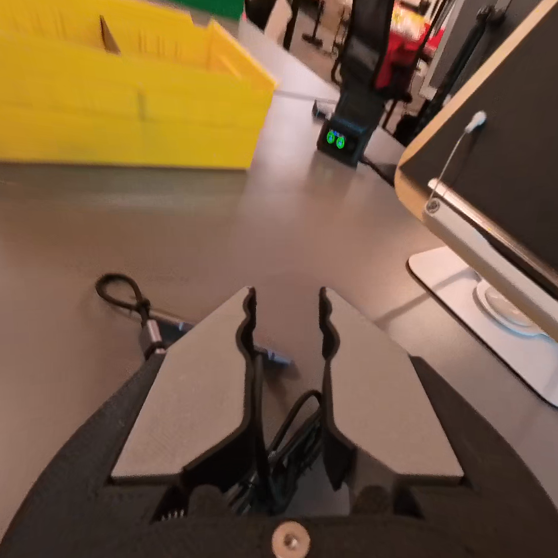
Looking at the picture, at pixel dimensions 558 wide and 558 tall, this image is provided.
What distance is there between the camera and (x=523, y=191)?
0.905 ft

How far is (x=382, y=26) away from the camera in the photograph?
225.7 centimetres

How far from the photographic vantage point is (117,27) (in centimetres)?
46.0

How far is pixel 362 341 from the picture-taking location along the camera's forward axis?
0.318ft

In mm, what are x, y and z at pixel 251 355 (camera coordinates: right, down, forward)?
(-19, 58, 229)

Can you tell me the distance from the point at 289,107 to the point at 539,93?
19.33 inches

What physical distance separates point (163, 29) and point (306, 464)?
55.5 centimetres

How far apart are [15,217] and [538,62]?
0.458 meters

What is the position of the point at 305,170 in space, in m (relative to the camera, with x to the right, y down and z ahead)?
(0.043, -0.155, 0.511)

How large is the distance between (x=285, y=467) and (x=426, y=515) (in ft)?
0.448

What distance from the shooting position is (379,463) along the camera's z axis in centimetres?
6.0

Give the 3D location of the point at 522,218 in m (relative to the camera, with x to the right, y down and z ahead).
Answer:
(0.204, -0.047, 0.272)

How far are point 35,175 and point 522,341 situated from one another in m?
0.525

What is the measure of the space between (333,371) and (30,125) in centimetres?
36.6

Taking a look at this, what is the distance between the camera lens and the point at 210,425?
2.72 inches

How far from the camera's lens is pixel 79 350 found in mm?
212

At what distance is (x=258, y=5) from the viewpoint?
3.961 m

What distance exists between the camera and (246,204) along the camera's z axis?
0.396 m
